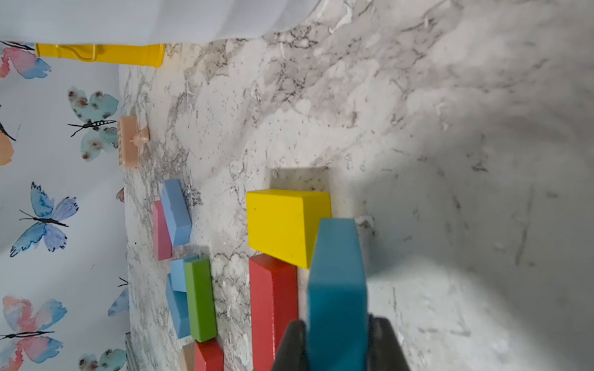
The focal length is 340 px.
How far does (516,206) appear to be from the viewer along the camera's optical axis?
87 millimetres

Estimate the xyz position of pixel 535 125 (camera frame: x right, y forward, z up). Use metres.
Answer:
(0.061, 0.081, 0.014)

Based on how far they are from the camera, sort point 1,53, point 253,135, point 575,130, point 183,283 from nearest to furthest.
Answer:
point 575,130 < point 253,135 < point 183,283 < point 1,53

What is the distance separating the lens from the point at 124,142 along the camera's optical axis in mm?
587

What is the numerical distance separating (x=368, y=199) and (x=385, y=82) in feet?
0.143

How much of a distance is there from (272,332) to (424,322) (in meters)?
0.092

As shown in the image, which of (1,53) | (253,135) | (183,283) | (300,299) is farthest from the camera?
(1,53)

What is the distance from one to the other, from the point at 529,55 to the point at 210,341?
12.15 inches

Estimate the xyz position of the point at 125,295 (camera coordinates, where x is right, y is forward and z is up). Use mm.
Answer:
(-400, 882, -236)

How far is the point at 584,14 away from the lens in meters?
0.069

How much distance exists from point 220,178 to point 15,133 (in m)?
0.695

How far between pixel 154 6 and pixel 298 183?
10.0cm

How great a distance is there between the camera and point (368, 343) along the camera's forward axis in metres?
0.089

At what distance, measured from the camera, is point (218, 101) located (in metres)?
0.268

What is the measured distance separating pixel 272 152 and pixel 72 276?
2.656 feet

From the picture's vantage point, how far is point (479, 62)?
0.298ft

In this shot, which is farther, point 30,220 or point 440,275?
point 30,220

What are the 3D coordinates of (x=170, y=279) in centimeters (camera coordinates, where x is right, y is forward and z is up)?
(-13.2, 38.8, -9.0)

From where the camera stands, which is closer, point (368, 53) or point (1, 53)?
point (368, 53)

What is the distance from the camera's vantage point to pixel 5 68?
719 millimetres

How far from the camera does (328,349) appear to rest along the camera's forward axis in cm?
8.9

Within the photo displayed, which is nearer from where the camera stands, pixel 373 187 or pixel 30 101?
pixel 373 187

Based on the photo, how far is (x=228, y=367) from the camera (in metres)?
0.295
